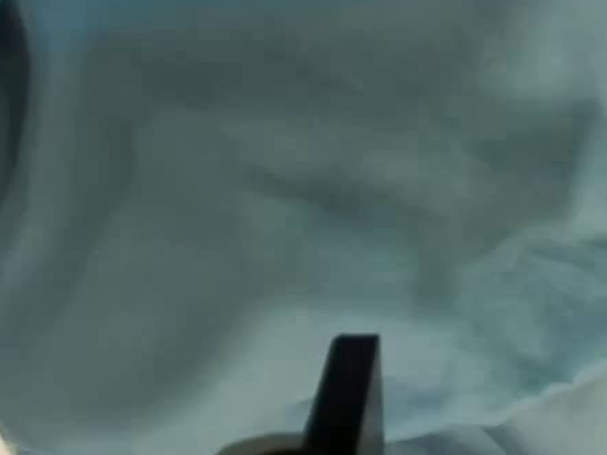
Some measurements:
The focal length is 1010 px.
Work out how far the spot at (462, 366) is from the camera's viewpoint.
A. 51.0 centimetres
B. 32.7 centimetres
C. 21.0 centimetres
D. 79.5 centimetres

C

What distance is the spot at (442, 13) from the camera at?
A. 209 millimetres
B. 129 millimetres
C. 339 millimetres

A

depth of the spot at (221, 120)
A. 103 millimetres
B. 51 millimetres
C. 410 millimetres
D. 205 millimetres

D

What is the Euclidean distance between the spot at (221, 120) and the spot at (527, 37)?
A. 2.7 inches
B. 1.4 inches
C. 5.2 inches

A

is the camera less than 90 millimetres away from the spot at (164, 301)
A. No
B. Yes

A

